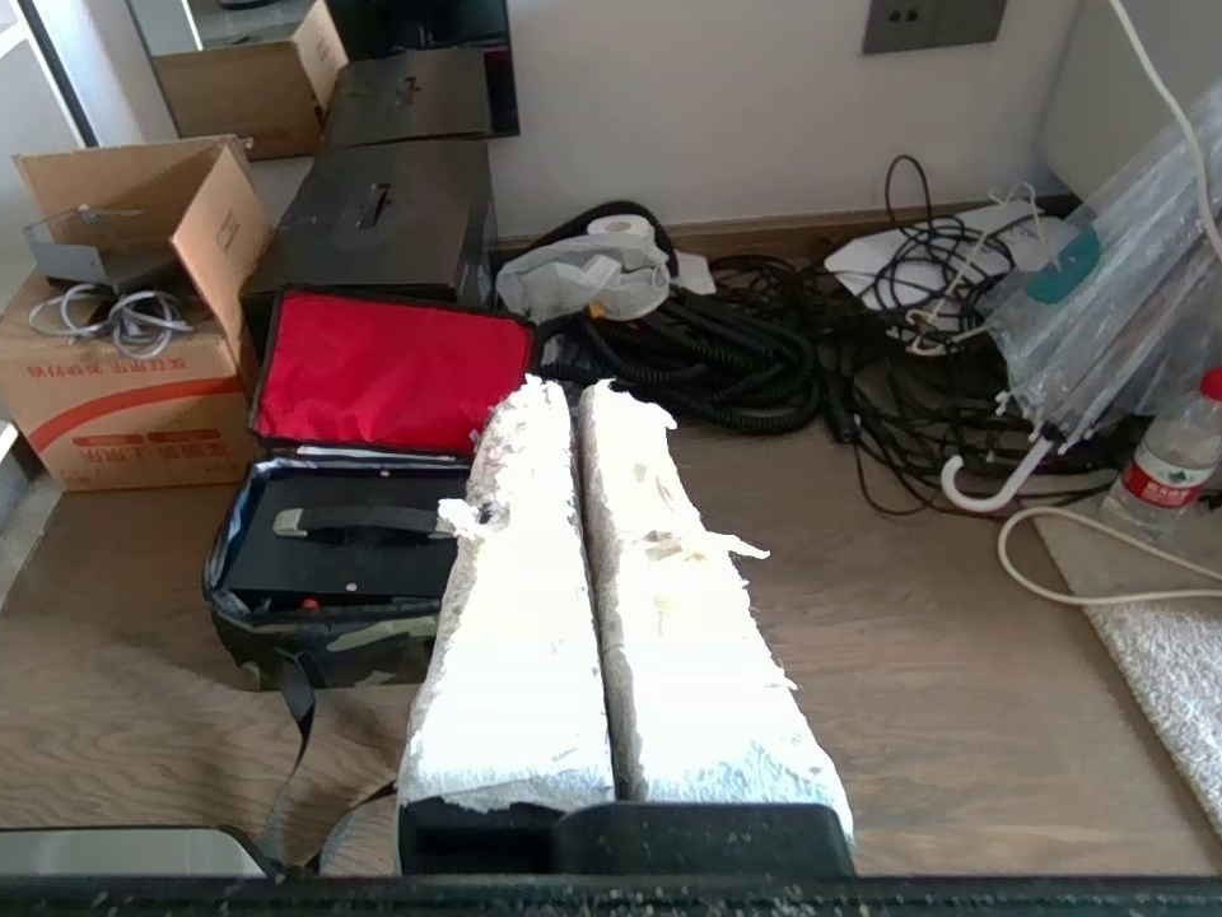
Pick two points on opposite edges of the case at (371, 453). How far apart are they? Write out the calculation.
Real size ≈ 41.9 cm
Edge pixels: (311, 685), (412, 301)
Size in the image = √((412 - 311)² + (685 - 301)²) = 397 px
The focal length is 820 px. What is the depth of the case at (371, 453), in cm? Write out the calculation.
Depth = focal length × real size / size in the image = 820 × 41.9 / 397 = 86.5 cm
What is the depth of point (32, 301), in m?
1.01
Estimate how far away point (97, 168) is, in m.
1.04
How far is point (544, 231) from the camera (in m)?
1.32
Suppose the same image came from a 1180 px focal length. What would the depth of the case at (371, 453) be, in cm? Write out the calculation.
Depth = focal length × real size / size in the image = 1180 × 41.9 / 397 = 124.5 cm
